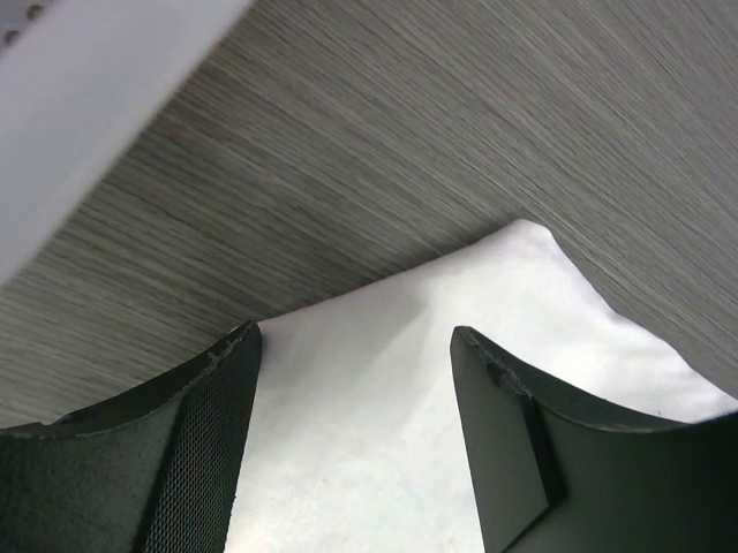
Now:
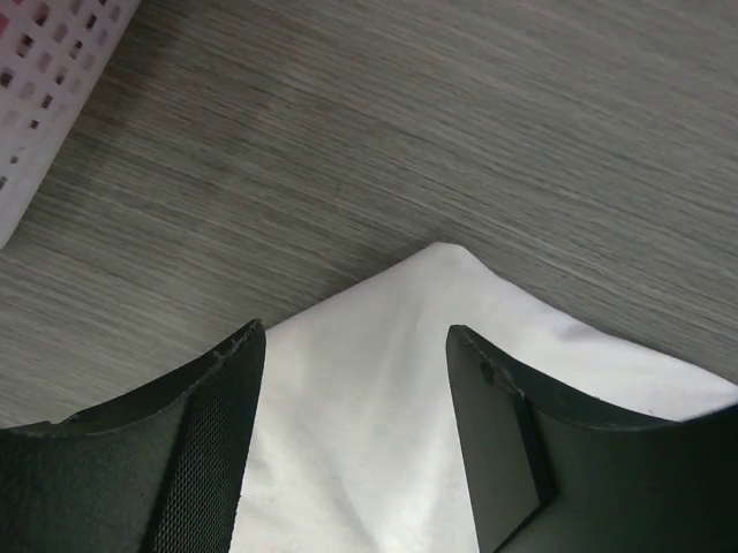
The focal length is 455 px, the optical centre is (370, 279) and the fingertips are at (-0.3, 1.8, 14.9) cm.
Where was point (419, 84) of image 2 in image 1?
[512, 69]
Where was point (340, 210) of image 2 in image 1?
[434, 180]
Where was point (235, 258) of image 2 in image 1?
[324, 216]
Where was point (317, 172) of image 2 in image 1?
[417, 136]
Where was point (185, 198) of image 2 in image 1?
[274, 136]
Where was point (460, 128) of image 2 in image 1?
[539, 121]
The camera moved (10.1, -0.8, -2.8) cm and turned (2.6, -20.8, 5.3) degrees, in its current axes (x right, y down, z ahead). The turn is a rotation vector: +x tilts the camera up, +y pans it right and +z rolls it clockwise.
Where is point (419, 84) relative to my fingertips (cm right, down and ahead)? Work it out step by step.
In image 1: (512, 69)
Lens distortion: small
Without the rotation = (512, 69) rotated by (-2.6, 20.8, -5.3) degrees = (695, 32)
Disparity in x = 695 - 419 = 276 px
Pixels from centre = 695 - 370 = 325 px
Depth = (focal length * move right - pixels from centre * move ahead) / disparity = (455 * 10.1 - 325 * (-2.8)) / 276 = (4595.5 - (-910)) / 276 = 5505.5 / 276 = 19.9 cm
Right of the camera = (x - centre x) * depth / focal length = (419 - 370) * 19.9 / 455 = 2.1 cm
Down from the camera = (y - centre y) * depth / focal length = (84 - 279) * 19.9 / 455 = -8.5 cm
Offset = (right, down, depth) - fingertips = (2.1, -8.5, 19.9) - (-0.3, 1.8, 14.9) = (2.4, -10.3, 5.0) cm
Between the fingers? no
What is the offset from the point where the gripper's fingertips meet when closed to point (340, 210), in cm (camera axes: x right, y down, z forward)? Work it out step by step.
In image 1: (434, 180)
Lens distortion: small
Without the rotation = (434, 180) rotated by (-2.6, 20.8, -5.3) degrees = (608, 176)
Disparity in x = 608 - 340 = 268 px
Pixels from centre = 608 - 370 = 238 px
Depth = (focal length * move right - pixels from centre * move ahead) / disparity = (455 * 10.1 - 238 * (-2.8)) / 268 = (4595.5 - (-666.4)) / 268 = 5261.9 / 268 = 19.6 cm
Right of the camera = (x - centre x) * depth / focal length = (340 - 370) * 19.6 / 455 = -1.3 cm
Down from the camera = (y - centre y) * depth / focal length = (210 - 279) * 19.6 / 455 = -3.0 cm
Offset = (right, down, depth) - fingertips = (-1.3, -3.0, 19.6) - (-0.3, 1.8, 14.9) = (-1.0, -4.8, 4.7) cm
Between the fingers? no
